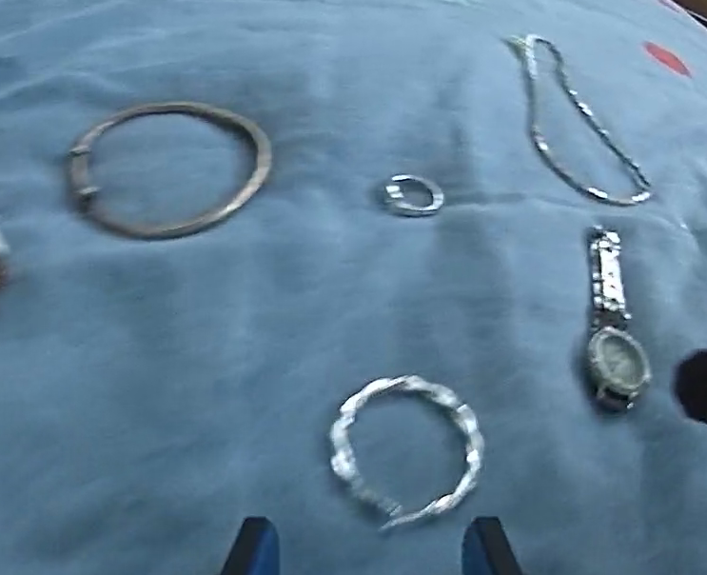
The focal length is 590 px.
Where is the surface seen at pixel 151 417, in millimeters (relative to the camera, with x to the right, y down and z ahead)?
(-50, 31, 135)

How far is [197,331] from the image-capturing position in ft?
0.499

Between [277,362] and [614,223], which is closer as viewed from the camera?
[277,362]

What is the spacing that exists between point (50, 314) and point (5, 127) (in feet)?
0.307

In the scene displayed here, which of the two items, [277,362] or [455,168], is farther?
[455,168]

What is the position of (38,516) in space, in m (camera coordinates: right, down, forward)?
(-0.073, 0.050, 0.113)

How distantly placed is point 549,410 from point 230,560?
4.02 inches

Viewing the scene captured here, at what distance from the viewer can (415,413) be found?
15.1 centimetres

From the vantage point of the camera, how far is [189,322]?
0.503 ft

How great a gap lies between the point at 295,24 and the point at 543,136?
5.12 inches

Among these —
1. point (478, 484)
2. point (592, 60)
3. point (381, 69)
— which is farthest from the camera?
point (592, 60)

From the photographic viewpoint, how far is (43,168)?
0.588 ft

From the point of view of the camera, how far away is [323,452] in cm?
13.9

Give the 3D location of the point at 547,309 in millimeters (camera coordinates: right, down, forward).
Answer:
(63, 6, 182)

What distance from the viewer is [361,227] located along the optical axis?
189 millimetres

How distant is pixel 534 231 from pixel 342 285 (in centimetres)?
7.8

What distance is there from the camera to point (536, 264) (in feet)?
0.637

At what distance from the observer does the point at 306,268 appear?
17.3 centimetres

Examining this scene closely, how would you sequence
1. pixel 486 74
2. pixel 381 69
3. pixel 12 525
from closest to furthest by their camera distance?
pixel 12 525
pixel 381 69
pixel 486 74

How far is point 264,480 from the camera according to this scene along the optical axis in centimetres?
13.1

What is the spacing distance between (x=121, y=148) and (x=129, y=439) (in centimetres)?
10.9

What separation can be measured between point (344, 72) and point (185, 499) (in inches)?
7.50

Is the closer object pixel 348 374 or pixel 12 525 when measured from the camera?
pixel 12 525
